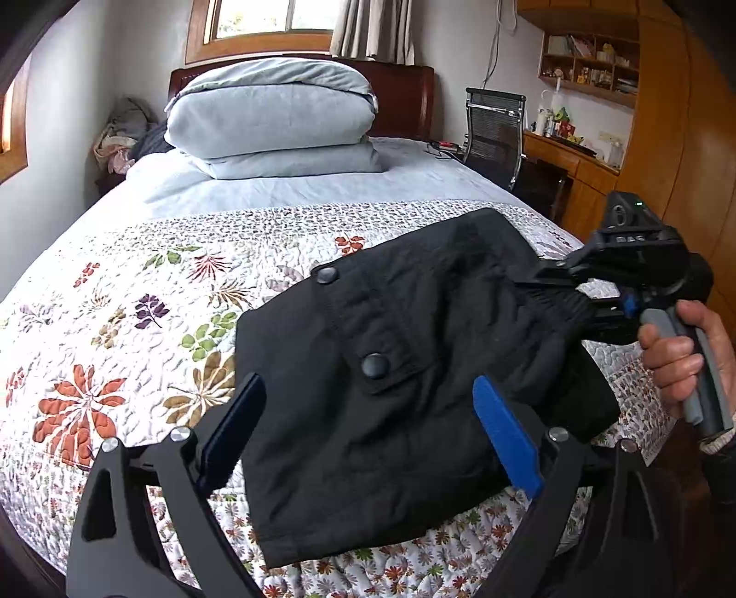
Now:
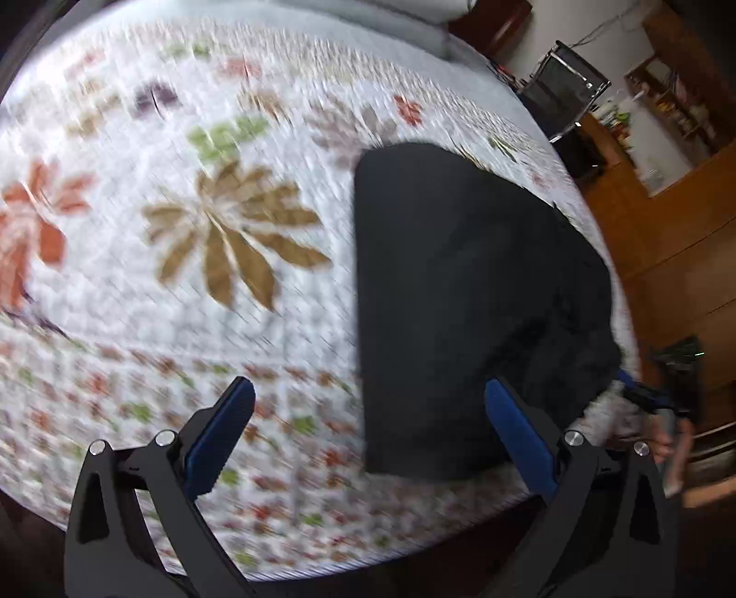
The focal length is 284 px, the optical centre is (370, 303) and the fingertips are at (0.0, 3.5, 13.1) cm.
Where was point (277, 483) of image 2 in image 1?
[278, 571]
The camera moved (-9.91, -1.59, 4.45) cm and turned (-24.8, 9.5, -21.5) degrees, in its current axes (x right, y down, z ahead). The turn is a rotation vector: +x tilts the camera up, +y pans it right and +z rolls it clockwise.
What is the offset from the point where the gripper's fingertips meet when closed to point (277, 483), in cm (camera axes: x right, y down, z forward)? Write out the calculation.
In image 1: (278, 571)
Lens distortion: too large to triangulate
Depth by eye ≈ 13.6 cm
Right of the camera ≈ -5.5 cm
Down from the camera ≈ 10.6 cm
From the fingertips = (right, down, depth) - fingertips = (-5.5, 10.6, 13.6) - (0.0, 3.5, 13.1) = (-5.5, 7.1, 0.5) cm
Between the fingers? no
